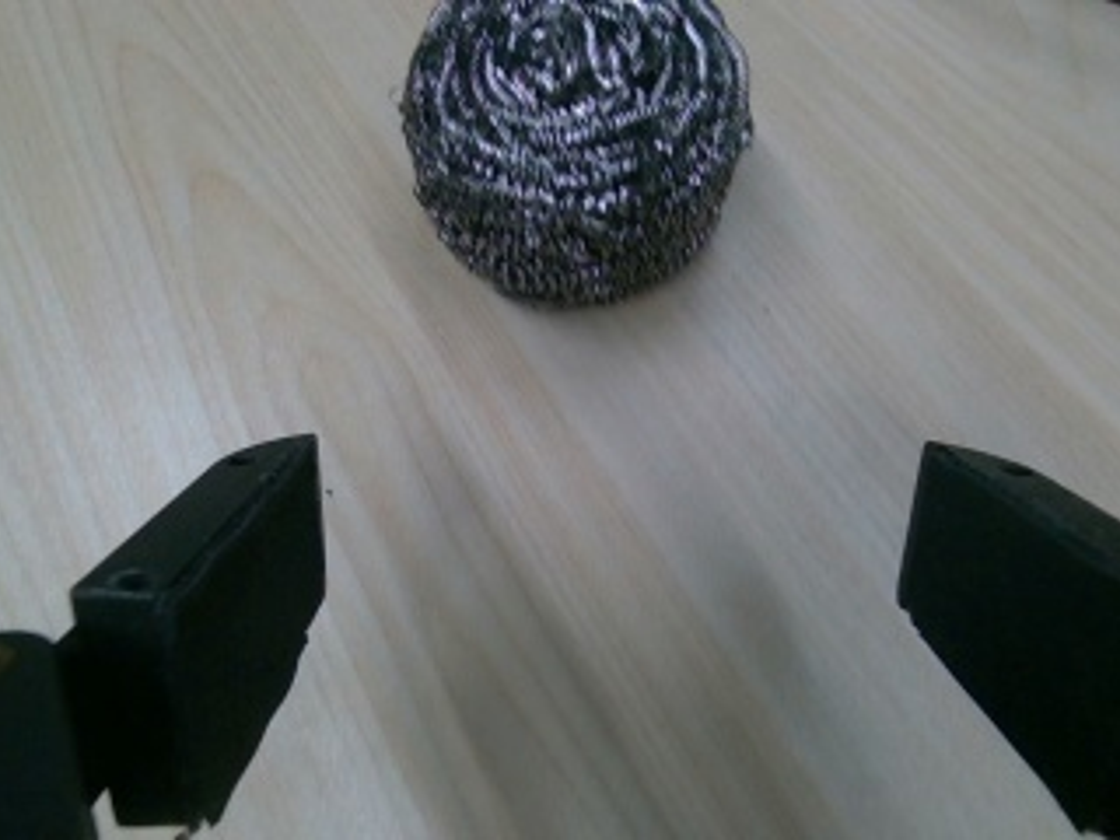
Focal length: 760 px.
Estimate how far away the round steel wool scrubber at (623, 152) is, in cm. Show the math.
Physical span ≈ 5.4 cm
Edges: (411, 152), (740, 152)
Apparent span = 740 - 411 = 329 px
Distance from the camera = focal length * physical span / apparent span = 760 * 5.4 / 329 = 12.5 cm
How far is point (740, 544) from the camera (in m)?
0.132
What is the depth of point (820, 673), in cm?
12.5
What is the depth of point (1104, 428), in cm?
13.5
